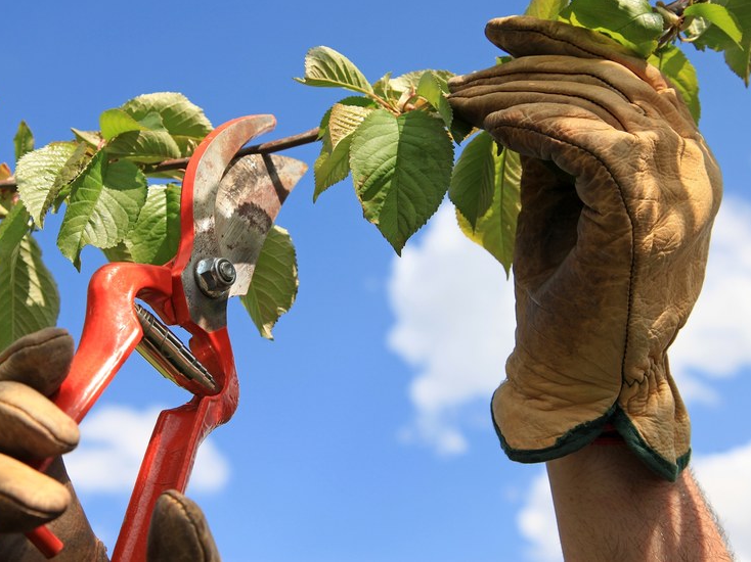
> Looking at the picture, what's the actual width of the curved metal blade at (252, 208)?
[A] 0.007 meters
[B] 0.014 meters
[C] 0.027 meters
C
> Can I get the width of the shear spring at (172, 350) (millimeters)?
14 millimeters.
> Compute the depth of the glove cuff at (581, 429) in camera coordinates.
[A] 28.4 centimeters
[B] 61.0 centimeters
B
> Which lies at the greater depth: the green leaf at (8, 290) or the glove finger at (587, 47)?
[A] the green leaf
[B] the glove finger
A
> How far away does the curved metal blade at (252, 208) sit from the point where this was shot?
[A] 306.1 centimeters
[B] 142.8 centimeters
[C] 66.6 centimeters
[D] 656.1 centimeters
C
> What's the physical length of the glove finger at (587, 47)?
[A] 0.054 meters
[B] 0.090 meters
B
